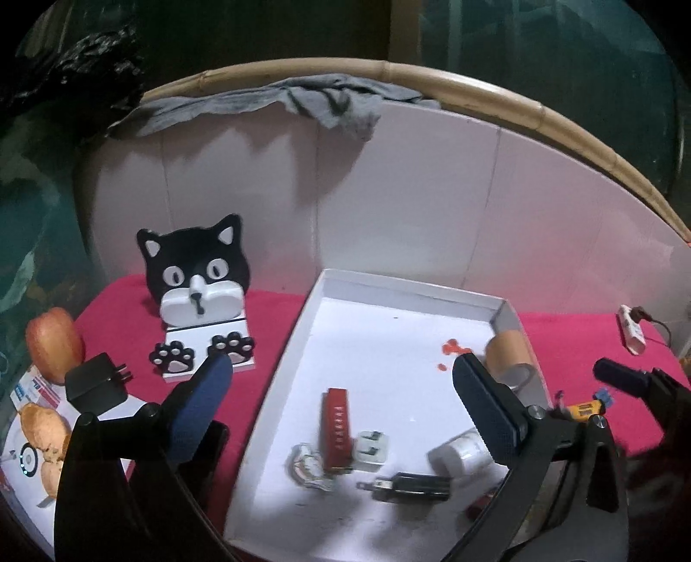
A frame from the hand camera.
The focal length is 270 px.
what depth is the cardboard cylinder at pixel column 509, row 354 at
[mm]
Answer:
220 millimetres
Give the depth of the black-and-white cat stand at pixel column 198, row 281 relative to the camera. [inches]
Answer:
10.1 inches
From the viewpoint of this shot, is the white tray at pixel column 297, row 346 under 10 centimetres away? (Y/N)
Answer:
N
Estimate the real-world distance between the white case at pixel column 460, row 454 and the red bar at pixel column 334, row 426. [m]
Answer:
0.101 metres
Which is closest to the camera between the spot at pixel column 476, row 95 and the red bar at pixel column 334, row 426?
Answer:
the red bar at pixel column 334, row 426
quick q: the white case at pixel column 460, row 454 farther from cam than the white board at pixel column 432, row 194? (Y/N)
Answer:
N
